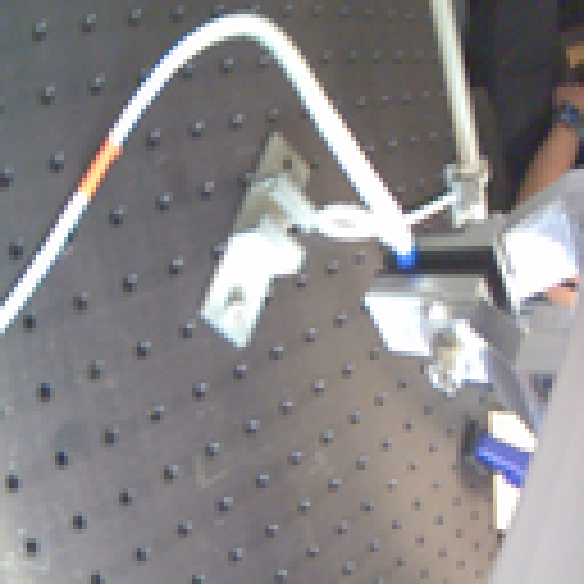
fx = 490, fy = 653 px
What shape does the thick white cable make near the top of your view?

A curved arch

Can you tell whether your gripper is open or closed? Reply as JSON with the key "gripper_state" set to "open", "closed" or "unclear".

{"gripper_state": "unclear"}

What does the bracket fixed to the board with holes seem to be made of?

Shiny metal

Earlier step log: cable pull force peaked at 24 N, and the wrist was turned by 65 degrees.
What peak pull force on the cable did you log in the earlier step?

24 N

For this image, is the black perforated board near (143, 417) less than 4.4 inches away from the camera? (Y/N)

N

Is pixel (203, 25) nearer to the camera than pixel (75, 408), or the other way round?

pixel (75, 408)

